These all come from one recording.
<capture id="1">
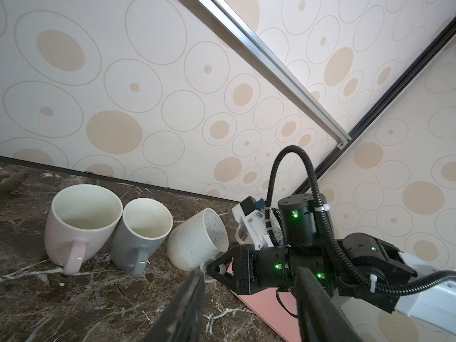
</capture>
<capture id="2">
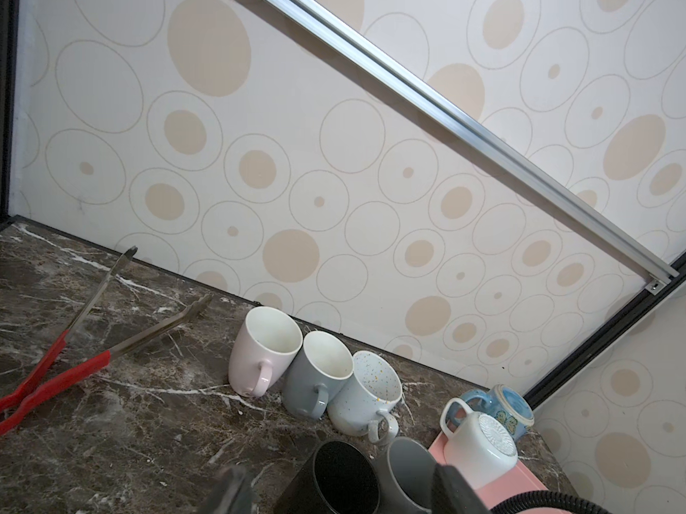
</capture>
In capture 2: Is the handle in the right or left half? right
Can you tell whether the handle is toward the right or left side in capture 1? left
